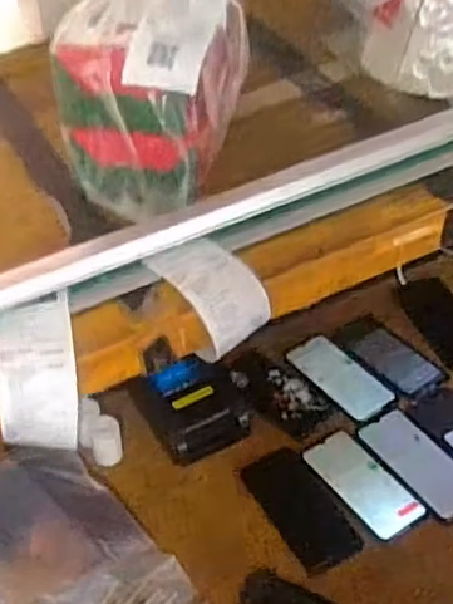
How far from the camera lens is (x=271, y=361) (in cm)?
102.3

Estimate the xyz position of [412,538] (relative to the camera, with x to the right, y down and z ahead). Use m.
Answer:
(0.219, 0.278, 0.830)

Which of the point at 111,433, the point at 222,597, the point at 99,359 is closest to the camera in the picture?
the point at 99,359

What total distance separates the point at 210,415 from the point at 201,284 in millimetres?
396

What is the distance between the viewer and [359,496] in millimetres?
869

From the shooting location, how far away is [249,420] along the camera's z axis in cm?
92.3

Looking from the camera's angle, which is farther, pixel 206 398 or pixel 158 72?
pixel 206 398

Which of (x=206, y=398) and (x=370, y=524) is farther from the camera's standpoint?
(x=206, y=398)

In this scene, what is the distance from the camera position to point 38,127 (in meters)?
0.710

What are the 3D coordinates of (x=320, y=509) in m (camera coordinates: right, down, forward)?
(0.116, 0.254, 0.861)

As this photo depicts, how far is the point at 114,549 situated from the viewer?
79.1 cm

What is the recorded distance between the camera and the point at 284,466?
0.901m

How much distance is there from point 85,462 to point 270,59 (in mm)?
515

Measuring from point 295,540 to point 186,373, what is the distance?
0.257 m

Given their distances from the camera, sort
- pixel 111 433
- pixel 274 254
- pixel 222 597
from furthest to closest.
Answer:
pixel 111 433
pixel 222 597
pixel 274 254

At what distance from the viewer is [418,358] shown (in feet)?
3.352

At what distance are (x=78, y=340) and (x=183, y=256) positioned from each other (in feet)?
0.379

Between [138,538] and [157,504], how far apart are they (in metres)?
0.072

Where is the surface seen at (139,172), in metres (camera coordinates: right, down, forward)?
(-0.072, -0.104, 0.606)

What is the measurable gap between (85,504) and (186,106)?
484 millimetres

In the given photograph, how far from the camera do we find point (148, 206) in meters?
0.620

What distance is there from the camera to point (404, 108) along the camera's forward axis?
74.3cm

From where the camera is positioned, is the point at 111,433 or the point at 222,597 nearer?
the point at 222,597
